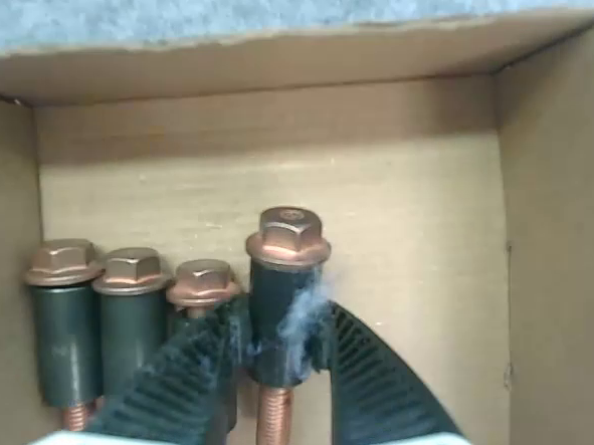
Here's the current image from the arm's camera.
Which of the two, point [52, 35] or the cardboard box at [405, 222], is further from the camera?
the cardboard box at [405, 222]
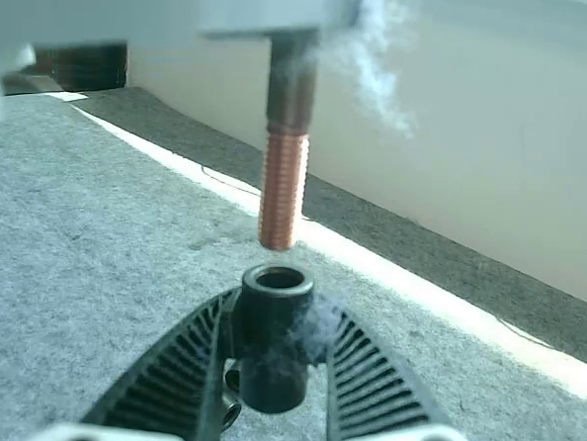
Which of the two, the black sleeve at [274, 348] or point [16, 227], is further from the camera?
point [16, 227]
